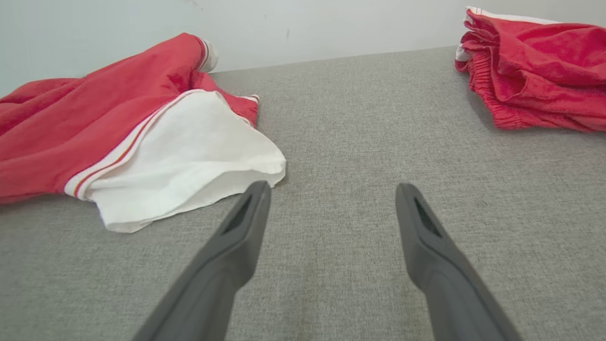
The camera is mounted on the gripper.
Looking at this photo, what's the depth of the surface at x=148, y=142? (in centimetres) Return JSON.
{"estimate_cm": 22.2}

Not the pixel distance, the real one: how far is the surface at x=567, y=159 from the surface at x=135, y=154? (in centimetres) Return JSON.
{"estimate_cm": 28.1}

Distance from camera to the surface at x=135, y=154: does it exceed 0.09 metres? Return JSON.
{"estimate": true}

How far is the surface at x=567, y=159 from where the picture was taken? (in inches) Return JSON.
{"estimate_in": 7.4}

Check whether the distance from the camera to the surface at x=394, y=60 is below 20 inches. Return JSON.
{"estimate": true}

